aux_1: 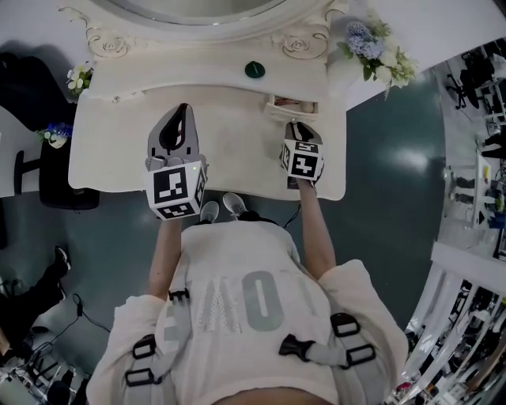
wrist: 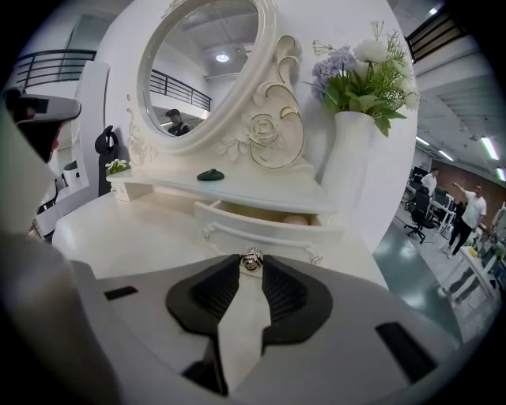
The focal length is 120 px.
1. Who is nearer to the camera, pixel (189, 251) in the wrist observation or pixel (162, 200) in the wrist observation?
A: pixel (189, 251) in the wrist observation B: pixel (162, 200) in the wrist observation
A
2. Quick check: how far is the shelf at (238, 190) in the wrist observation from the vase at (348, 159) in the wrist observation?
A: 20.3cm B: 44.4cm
A
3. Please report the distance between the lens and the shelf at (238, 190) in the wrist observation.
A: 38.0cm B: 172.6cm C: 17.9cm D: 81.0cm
C
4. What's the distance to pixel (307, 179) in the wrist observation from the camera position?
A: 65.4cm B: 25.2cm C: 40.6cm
B
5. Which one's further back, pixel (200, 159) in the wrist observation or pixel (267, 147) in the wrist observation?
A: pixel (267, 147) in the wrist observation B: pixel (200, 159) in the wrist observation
B
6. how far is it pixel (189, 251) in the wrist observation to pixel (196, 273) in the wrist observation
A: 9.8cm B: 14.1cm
B
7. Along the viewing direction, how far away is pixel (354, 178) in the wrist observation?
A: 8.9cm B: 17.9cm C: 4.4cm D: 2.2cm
B
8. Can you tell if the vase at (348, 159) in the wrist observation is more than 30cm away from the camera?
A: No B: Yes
A
